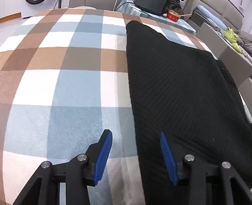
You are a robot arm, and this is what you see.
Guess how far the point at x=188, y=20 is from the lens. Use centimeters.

Estimated at 204.6cm.

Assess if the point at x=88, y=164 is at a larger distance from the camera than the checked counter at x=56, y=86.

no

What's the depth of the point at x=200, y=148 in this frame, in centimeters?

13.9cm.

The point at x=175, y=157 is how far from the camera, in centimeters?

About 7.6cm.

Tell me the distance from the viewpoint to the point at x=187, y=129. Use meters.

About 0.151m from the camera.

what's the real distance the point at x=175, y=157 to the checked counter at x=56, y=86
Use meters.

About 0.165m apart.

